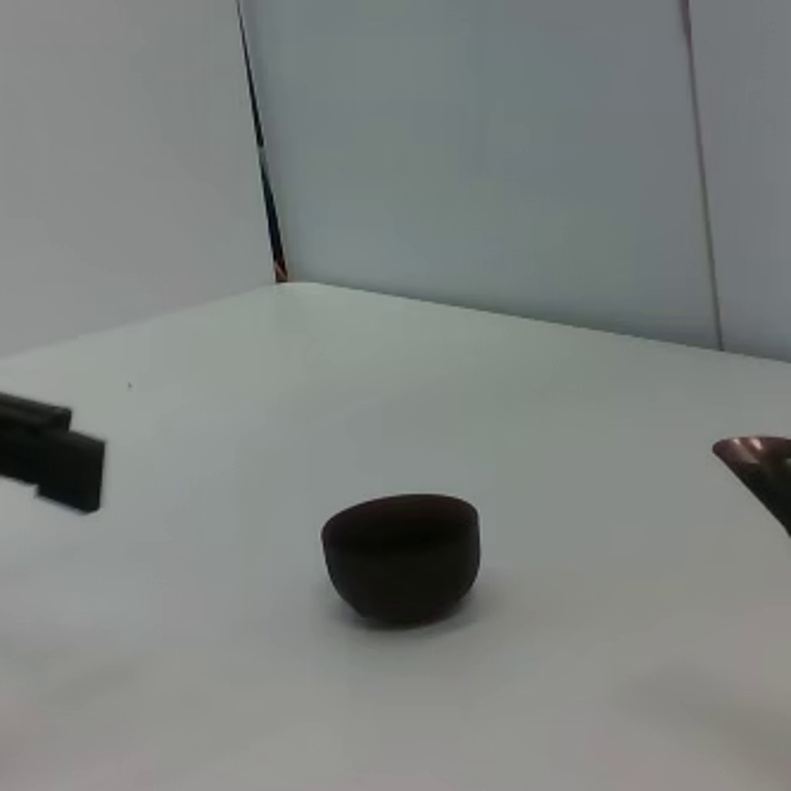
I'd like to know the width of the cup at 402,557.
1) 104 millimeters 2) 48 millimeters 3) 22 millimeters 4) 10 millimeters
2
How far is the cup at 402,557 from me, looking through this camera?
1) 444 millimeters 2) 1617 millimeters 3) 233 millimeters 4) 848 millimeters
1
